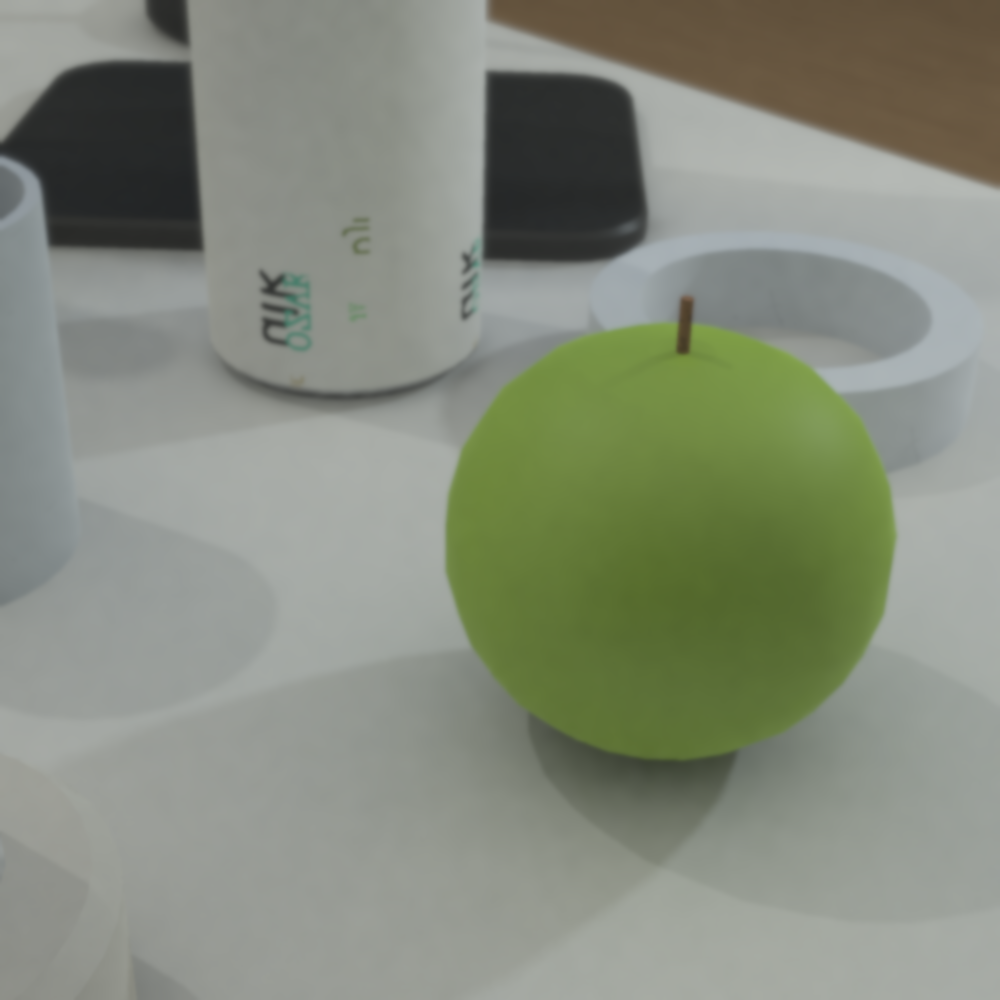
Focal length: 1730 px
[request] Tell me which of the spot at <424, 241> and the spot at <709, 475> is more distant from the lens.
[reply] the spot at <424, 241>
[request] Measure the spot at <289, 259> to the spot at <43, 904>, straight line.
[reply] approximately 220mm
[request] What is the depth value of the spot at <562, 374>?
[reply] approximately 304mm
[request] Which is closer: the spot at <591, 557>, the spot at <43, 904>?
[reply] the spot at <43, 904>
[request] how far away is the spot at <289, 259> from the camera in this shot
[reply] approximately 429mm
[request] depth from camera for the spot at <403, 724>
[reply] approximately 335mm
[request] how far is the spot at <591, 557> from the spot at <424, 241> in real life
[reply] approximately 169mm
